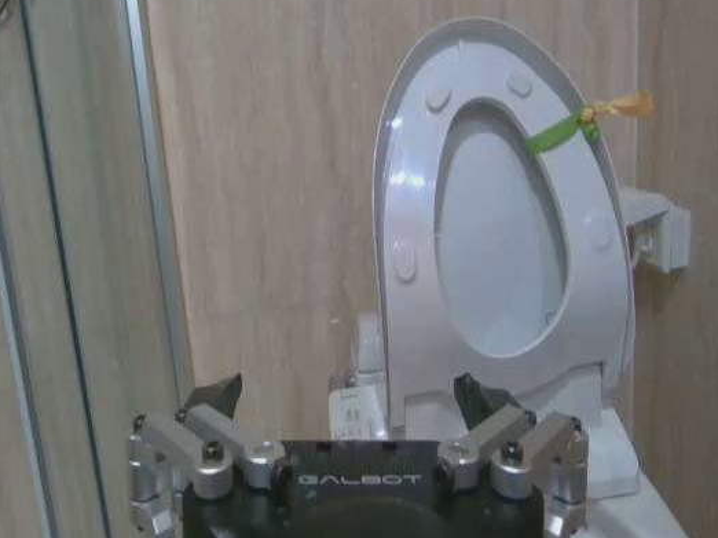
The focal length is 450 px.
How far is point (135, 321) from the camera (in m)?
0.909
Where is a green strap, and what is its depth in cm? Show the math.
Position in the image: (564, 130)
Edges: (527, 139), (596, 125)
Span in pixels = √((596 - 527)² + (139 - 125)²) = 70 px
Physical span ≈ 10.2 cm
Depth = focal length · physical span / span in pixels = 450 · 10.2 / 70 = 65.6 cm
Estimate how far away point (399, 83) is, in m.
0.689
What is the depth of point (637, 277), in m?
1.059
